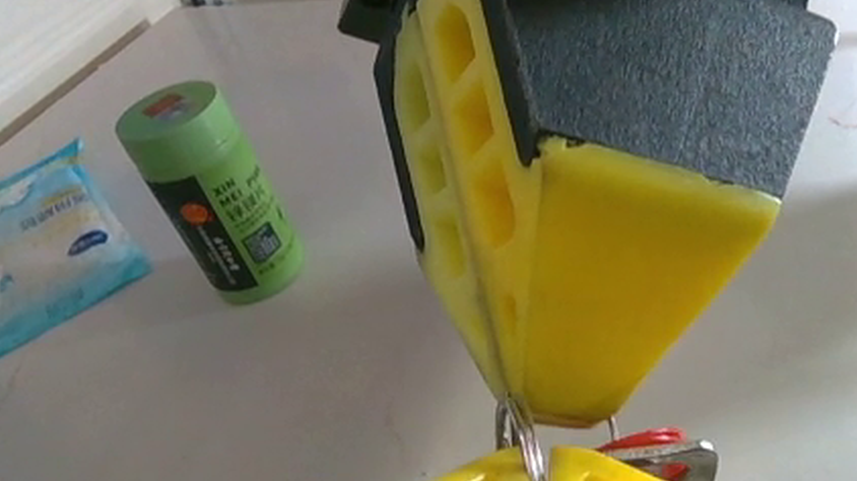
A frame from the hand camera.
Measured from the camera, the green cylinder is 15 in away.
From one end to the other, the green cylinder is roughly 5 in.
